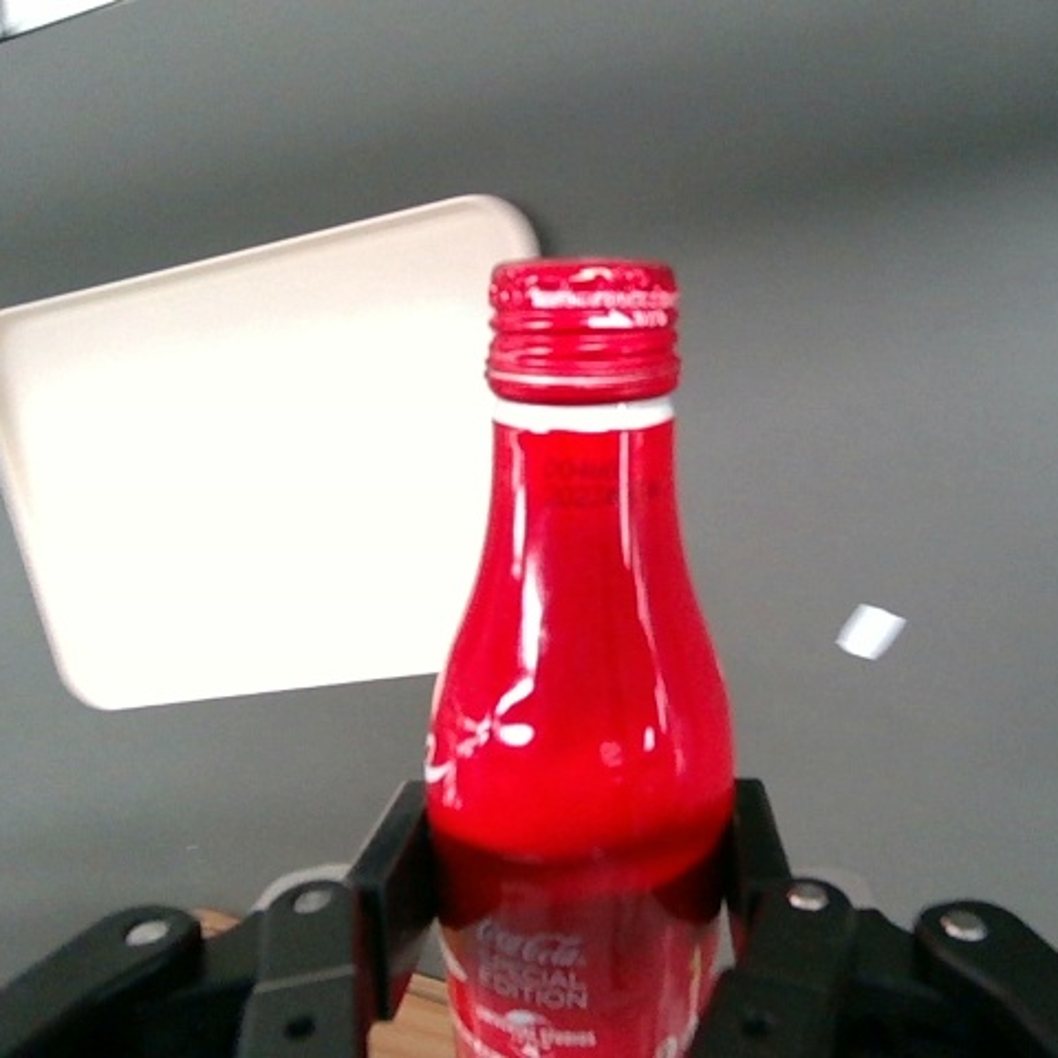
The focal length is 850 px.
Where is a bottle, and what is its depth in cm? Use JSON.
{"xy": [578, 770], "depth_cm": 11.7}
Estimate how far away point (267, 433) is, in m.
0.518
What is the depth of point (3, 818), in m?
0.608
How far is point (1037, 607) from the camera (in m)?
0.456
